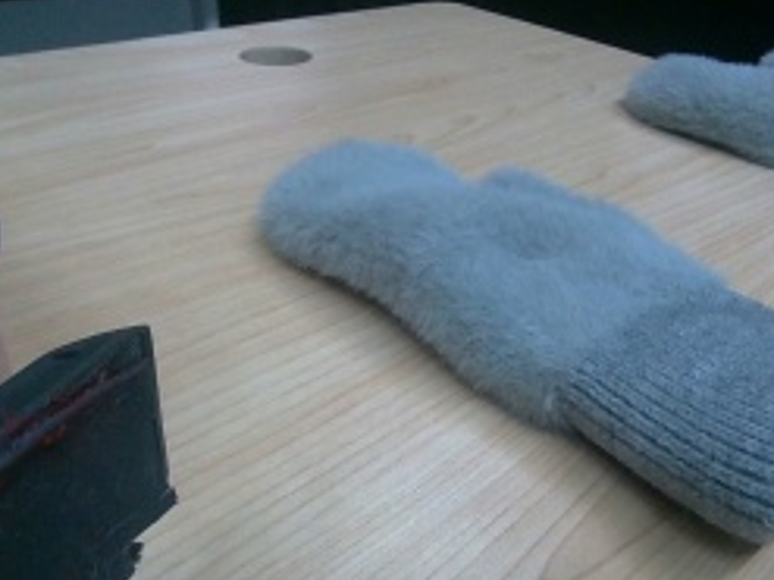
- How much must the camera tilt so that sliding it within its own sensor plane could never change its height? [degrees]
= 57
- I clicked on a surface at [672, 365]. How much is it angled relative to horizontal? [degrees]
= 15
